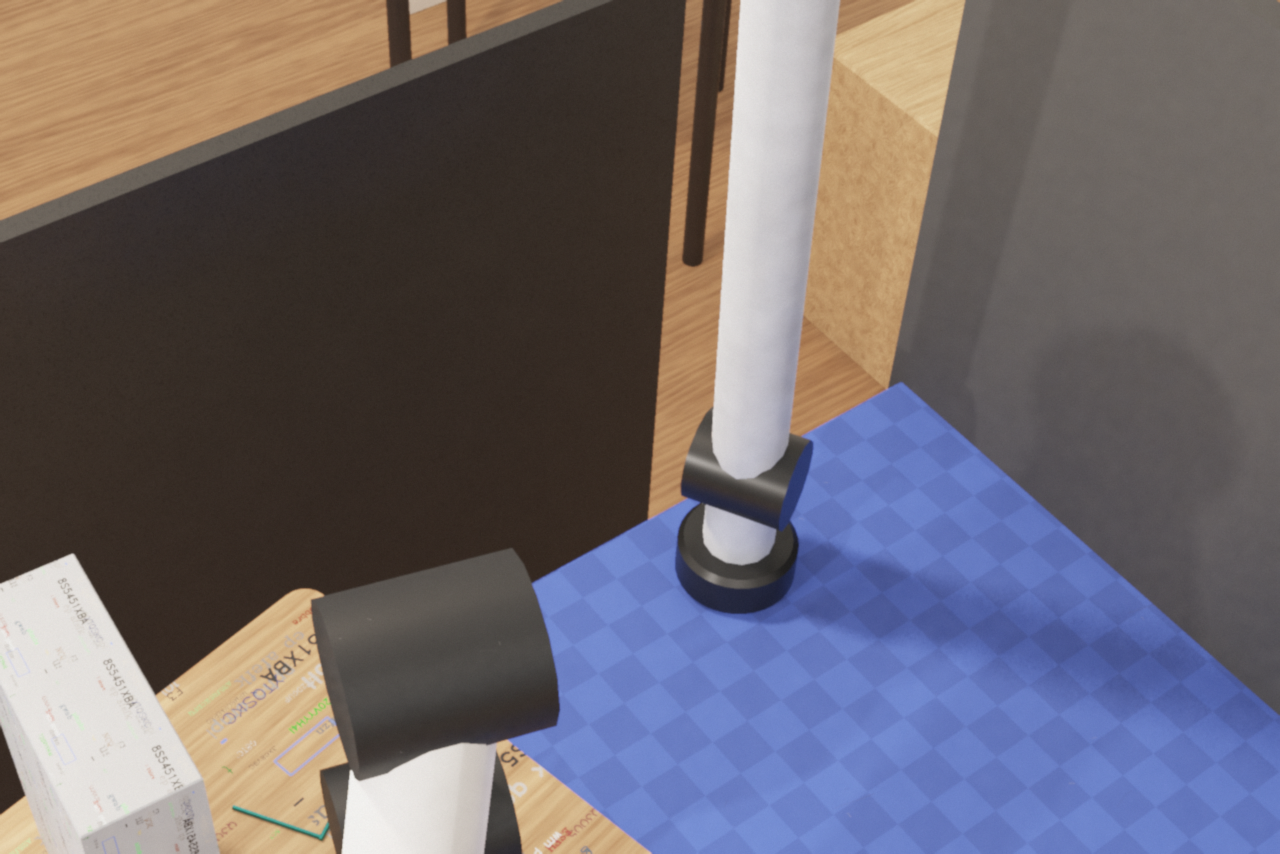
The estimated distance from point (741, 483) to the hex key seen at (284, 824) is 34.2cm.
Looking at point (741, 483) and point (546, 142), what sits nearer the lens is point (741, 483).
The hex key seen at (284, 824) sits 114.2cm from the camera.
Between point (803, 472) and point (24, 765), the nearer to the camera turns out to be point (24, 765).
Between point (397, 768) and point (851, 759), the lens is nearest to point (397, 768).
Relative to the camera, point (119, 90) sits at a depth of 276.3cm.
